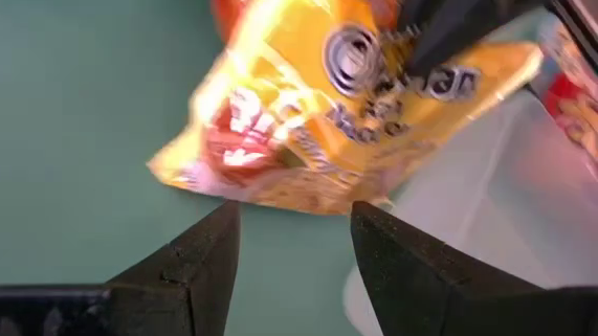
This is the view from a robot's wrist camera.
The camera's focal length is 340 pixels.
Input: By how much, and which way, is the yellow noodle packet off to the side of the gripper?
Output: 0.3 cm right
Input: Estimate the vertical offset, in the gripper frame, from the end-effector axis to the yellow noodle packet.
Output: 1.9 cm up
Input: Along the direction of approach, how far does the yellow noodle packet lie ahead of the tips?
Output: about 2.1 cm
